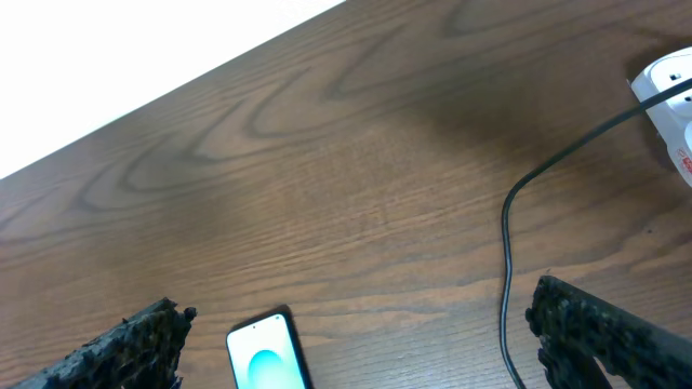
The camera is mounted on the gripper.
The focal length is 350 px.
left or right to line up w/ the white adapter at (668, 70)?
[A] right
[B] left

A

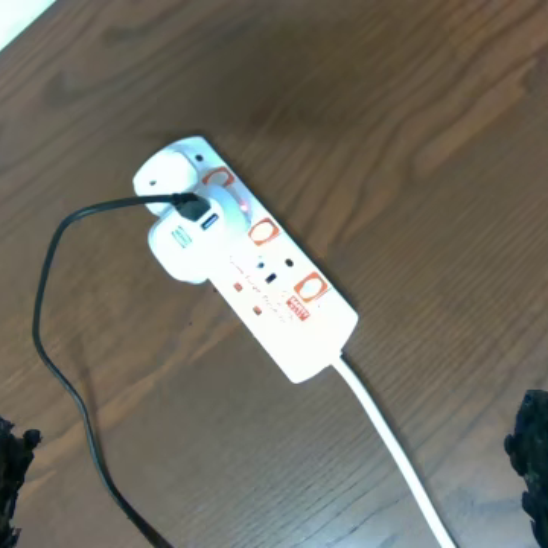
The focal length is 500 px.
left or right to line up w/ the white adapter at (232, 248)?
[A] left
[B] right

A

